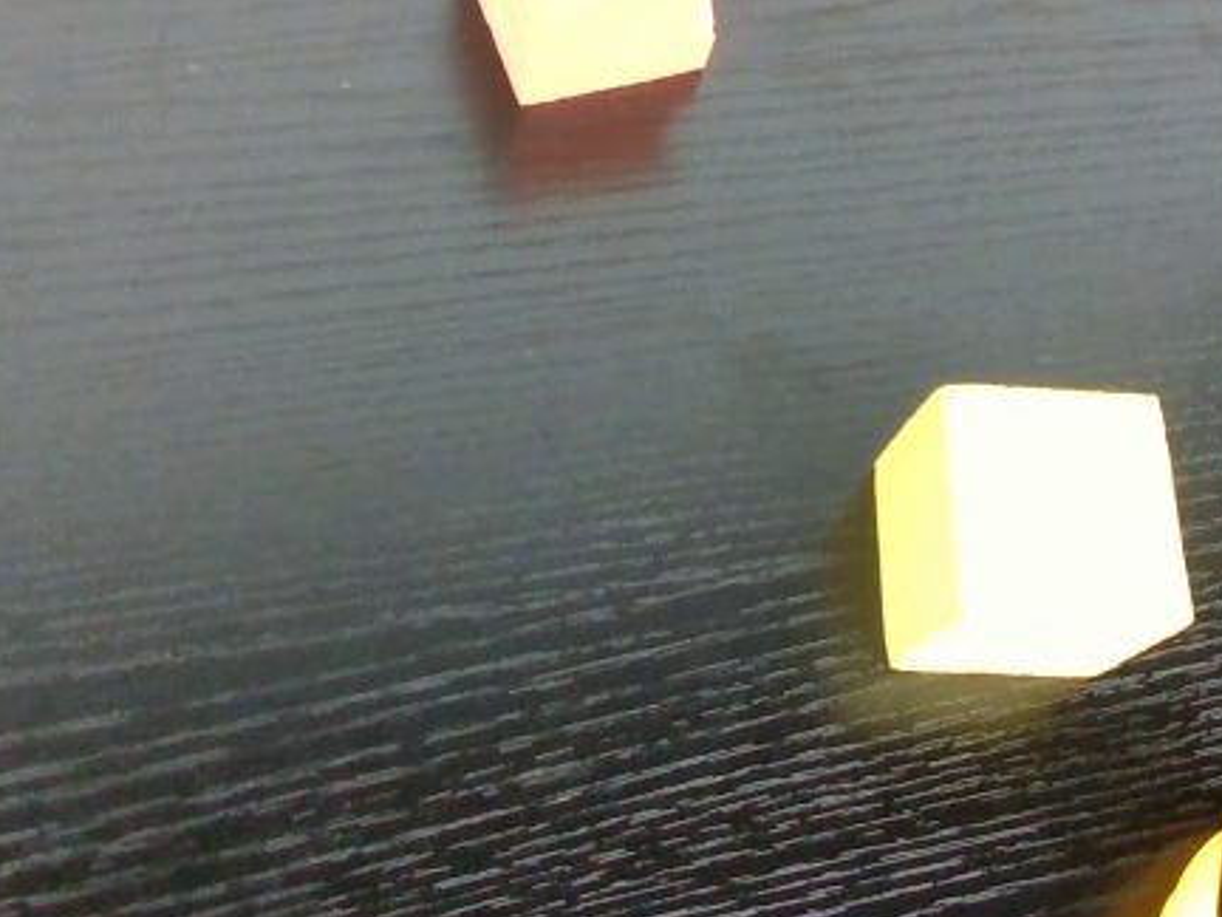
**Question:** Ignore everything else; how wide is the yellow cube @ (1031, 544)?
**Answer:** roughly 1.9 inches

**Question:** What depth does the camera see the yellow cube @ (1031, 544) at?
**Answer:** roughly 10.1 inches

